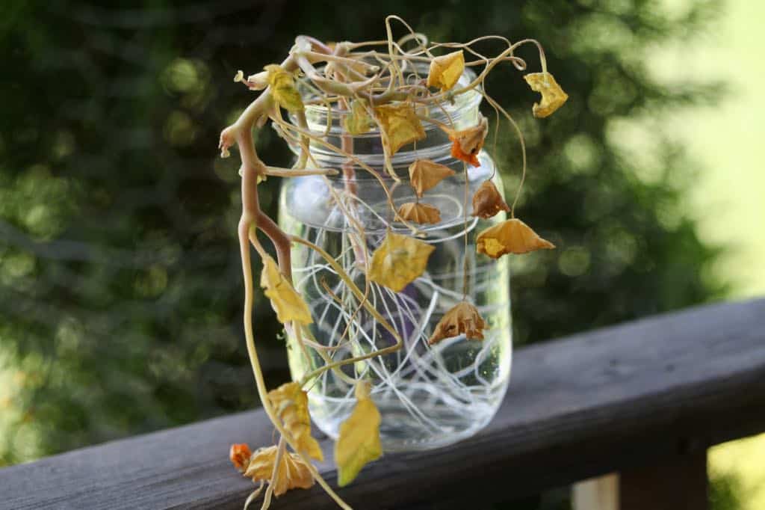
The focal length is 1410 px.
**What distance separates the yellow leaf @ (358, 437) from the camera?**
About 50.3 centimetres

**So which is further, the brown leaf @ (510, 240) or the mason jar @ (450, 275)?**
The mason jar

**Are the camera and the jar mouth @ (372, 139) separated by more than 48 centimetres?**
Yes

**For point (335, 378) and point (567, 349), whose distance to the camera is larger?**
Point (567, 349)

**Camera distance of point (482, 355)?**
About 67.0 centimetres

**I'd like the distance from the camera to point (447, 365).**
About 67.2 centimetres

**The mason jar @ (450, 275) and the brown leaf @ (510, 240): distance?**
About 10.2 centimetres

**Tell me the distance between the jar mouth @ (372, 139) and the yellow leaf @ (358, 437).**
About 16.4 centimetres

